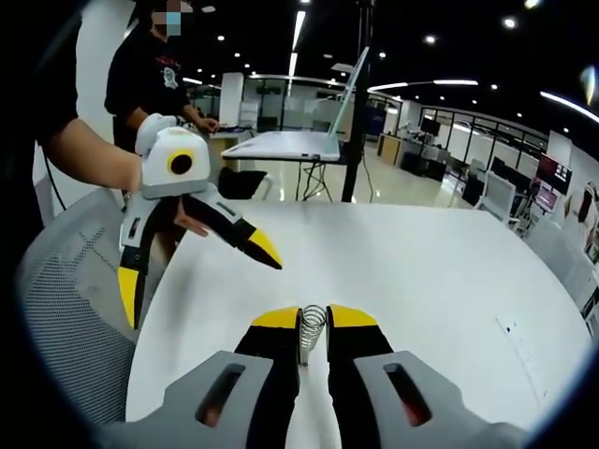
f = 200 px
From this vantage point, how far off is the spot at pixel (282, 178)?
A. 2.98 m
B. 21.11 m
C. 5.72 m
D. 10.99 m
A
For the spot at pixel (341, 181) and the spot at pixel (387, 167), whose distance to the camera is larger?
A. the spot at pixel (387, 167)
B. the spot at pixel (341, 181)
A
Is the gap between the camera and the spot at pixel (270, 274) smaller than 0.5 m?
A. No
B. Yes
B
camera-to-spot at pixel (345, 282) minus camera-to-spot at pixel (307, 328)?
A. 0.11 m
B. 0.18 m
B
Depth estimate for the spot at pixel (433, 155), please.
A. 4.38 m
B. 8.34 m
A
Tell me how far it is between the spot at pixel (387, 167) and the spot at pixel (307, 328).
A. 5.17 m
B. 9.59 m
A
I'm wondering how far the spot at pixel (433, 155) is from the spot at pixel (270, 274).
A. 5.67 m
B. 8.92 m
A
